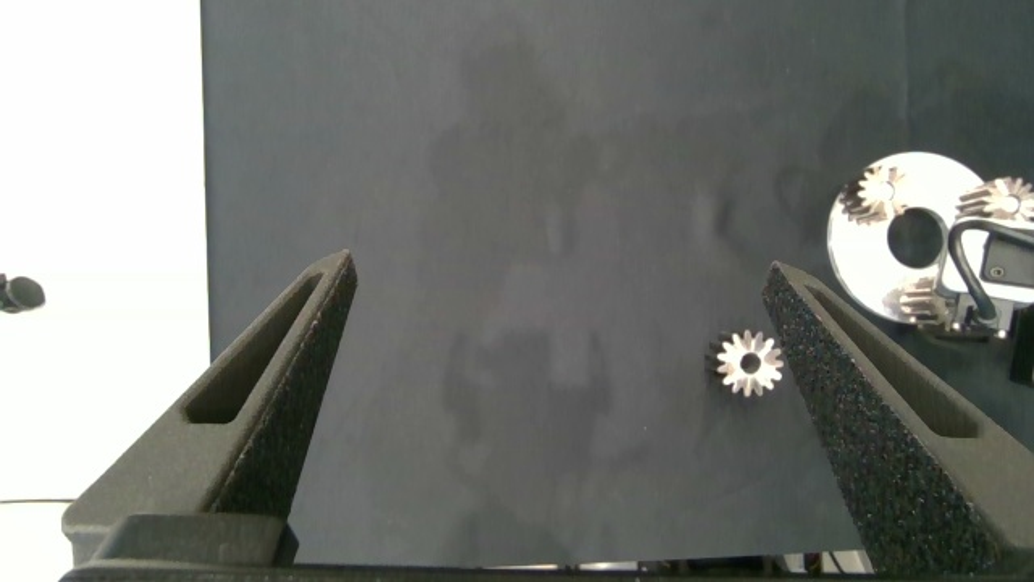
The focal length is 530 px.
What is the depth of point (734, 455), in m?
0.426
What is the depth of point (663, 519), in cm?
42.4
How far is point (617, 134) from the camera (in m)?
0.442
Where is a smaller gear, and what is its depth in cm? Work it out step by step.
Pixel: (745, 354)
Edges: (741, 335), (753, 393)
Span in the image = √((753 - 741)² + (393 - 335)²) = 59 px
Actual span ≈ 4.6 cm
Depth = focal length · actual span / span in the image = 530 · 4.6 / 59 = 41.3 cm
